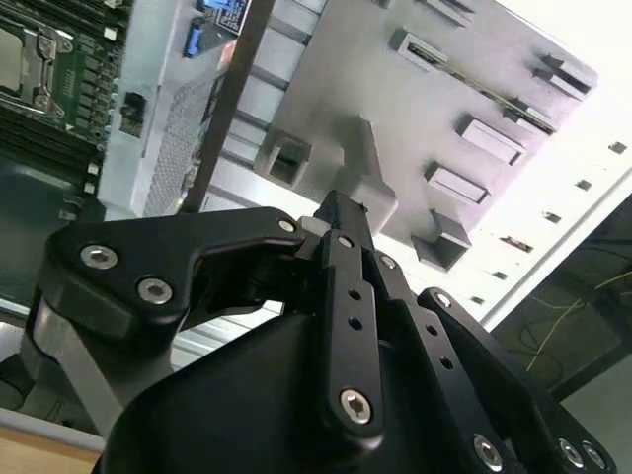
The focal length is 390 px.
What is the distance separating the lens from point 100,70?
302 millimetres

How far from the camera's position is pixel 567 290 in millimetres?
1385

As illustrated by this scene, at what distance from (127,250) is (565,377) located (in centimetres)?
201.2

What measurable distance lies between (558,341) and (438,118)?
1.565 m

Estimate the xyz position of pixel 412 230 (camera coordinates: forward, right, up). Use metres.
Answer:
(0.384, 0.096, 0.003)

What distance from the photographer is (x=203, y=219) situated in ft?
0.332

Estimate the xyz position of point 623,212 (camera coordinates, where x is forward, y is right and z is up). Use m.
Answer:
(1.208, 0.966, 0.066)

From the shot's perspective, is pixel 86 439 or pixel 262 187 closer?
pixel 262 187

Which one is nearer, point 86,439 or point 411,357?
point 411,357

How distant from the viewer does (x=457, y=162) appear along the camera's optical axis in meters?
0.344

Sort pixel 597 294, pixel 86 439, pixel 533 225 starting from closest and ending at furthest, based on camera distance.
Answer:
pixel 533 225
pixel 86 439
pixel 597 294

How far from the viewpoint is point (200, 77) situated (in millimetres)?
230

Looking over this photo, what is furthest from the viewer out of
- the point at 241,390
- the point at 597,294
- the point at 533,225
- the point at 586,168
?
the point at 597,294

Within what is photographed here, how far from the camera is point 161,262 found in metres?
0.081

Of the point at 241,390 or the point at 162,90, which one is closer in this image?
the point at 241,390

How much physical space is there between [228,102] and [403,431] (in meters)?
0.295

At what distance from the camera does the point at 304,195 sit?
37.0cm

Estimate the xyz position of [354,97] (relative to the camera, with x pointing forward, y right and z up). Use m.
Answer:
(0.320, 0.032, 0.112)

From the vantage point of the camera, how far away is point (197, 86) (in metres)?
0.228

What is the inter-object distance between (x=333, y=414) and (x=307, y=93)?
0.297 meters

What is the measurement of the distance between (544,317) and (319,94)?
4.891 ft

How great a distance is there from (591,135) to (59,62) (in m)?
0.445

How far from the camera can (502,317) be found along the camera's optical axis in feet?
1.467
